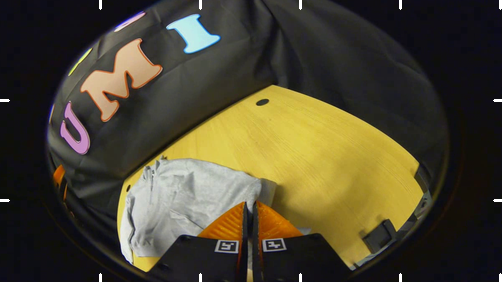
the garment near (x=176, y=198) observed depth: 0.30 metres
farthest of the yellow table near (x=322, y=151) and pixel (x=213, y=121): pixel (x=213, y=121)
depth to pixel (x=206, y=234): 0.07 metres
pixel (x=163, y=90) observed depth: 0.46 metres
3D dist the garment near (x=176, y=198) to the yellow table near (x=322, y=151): 0.40 metres
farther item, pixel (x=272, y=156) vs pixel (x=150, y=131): pixel (x=150, y=131)
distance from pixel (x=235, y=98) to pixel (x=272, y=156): 0.46 metres
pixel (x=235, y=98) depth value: 0.64 metres
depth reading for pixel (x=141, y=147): 0.53 metres
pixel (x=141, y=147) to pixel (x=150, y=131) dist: 0.12 metres
